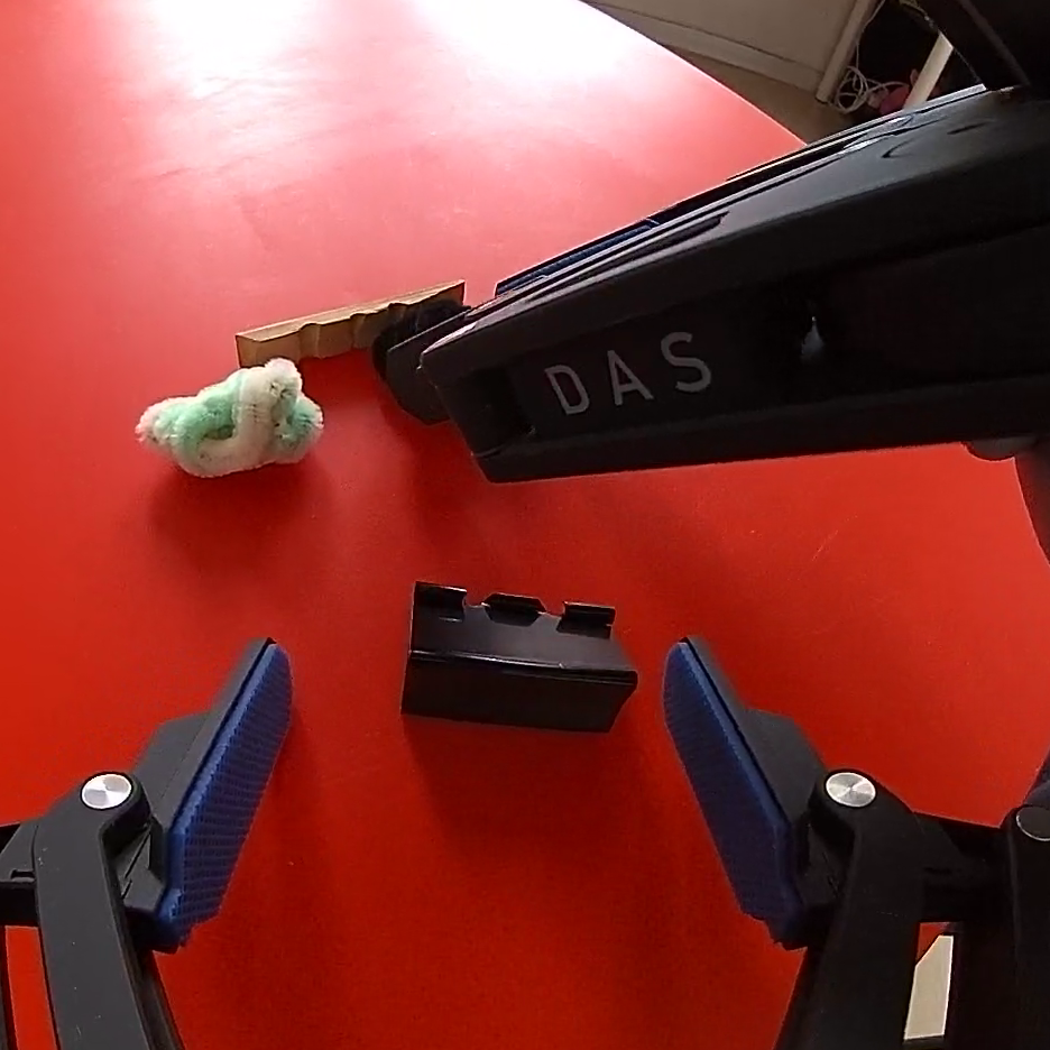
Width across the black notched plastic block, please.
2.5 centimetres.
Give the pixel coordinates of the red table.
(46, 194)
